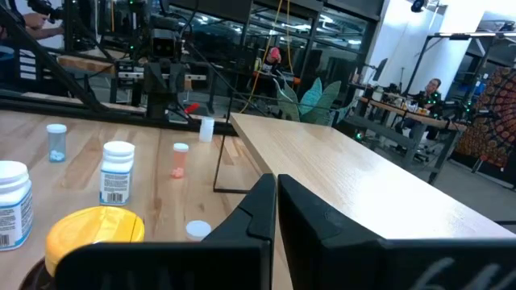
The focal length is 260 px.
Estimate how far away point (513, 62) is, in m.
3.49
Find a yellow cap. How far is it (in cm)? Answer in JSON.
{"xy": [99, 224], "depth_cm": 14.5}
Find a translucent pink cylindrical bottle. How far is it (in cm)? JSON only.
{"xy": [180, 146], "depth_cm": 47.8}
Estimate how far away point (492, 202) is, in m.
3.05
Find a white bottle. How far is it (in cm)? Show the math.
Location: (14, 181)
Edges: (16, 162), (16, 247)
Size in pixels = 247 - 162 = 85 px
Real size: about 9.0 cm
Distance = focal length * real size / size in pixels = 260 * 9.0 / 85 = 27.5 cm
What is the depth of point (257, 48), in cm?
482.1
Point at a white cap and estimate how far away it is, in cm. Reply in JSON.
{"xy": [54, 128], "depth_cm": 43.6}
